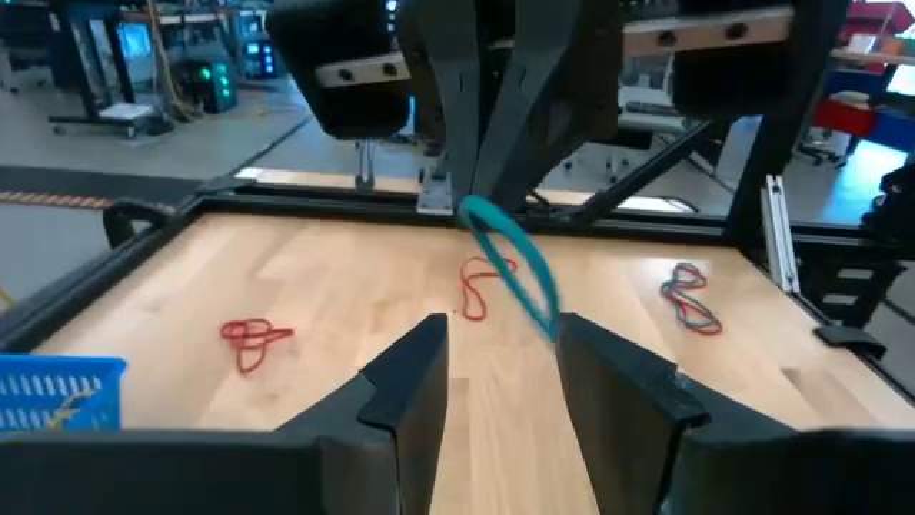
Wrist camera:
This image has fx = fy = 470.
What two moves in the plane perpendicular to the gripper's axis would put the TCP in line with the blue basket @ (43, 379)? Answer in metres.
It's 0.265 metres to the left and 0.107 metres down in the gripper's frame.

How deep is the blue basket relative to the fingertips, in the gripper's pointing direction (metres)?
0.140 metres more.

